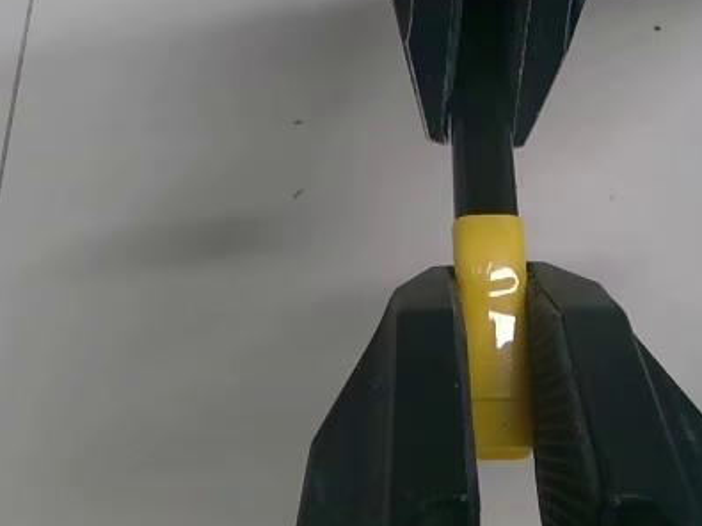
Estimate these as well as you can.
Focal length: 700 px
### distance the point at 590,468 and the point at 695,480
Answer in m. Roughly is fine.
0.01 metres

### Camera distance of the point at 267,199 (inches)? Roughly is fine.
9 inches

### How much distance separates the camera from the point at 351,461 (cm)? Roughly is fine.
7 centimetres

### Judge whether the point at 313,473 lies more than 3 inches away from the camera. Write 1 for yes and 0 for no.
0

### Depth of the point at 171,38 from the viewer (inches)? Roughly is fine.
10 inches

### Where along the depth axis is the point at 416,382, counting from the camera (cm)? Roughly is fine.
7 centimetres

